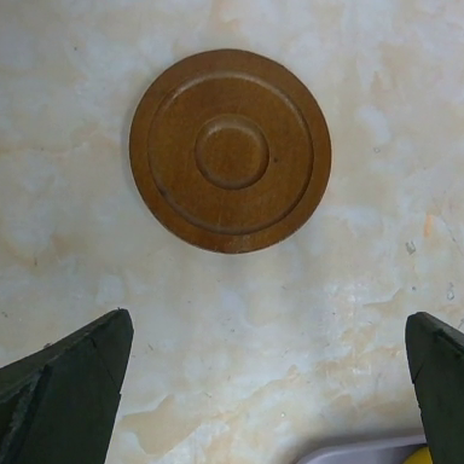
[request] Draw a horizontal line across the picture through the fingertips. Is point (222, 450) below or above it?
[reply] below
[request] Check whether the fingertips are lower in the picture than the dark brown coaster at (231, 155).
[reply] yes
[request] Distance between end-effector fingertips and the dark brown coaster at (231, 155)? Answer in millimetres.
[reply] 135 mm
